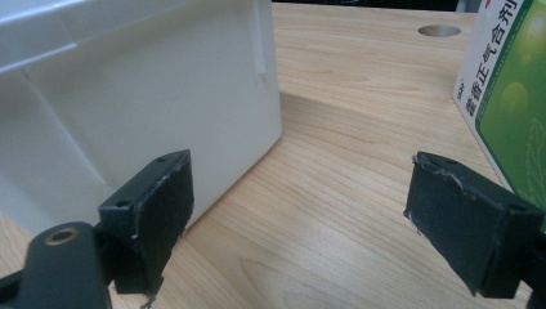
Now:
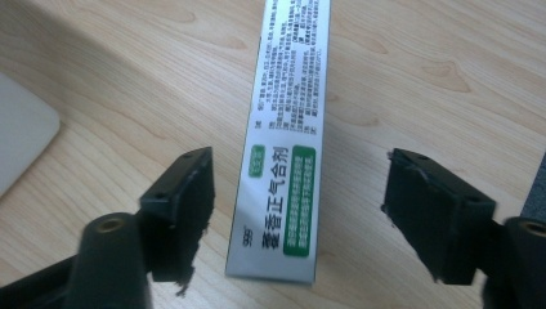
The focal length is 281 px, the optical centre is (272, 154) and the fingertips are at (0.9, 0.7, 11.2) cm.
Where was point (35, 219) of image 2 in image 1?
[266, 201]
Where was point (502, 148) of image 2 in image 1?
out of view
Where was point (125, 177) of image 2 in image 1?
[347, 169]
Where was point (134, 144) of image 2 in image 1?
[347, 147]
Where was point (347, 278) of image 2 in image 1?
out of view
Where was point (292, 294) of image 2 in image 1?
out of view
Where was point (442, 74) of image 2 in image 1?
out of view
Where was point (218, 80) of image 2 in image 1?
[405, 107]
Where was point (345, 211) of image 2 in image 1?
out of view
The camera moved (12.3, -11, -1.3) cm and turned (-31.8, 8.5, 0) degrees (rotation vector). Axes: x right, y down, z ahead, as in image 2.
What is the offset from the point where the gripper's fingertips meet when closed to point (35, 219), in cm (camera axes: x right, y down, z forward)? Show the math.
Match in image 1: (266, 201)
Lens distortion: small
Without the rotation = (266, 201) rotated by (31.8, -8.5, 0) degrees = (221, 38)
Parallax in x = 221 - 35 = 186 px
Pixels from centre = 221 - 272 = -51 px
Depth = (focal length * move right - pixels from centre * move ahead) / parallax = (281 * 12.3 - (-51) * (-1.3)) / 186 = (3456.3 - 66.3) / 186 = 3390 / 186 = 18.2 cm
Right of the camera ~ -15.5 cm
Down from the camera ~ 4.3 cm
From the fingertips = (right, down, depth) - fingertips = (-15.5, 4.3, 18.2) - (0.9, 0.7, 11.2) = (-16.4, 3.6, 7.0) cm
Between the fingers? no
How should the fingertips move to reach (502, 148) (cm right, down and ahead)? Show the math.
Match in image 1: out of view, so can't triangulate
Estimated depth ~ 19.4 cm
Right of the camera ~ 16.1 cm
Down from the camera ~ -0.4 cm
From the fingertips = (right, down, depth) - fingertips = (16.1, -0.4, 19.4) - (0.9, 0.7, 11.2) = (15.2, -1.1, 8.2) cm
Between the fingers? no
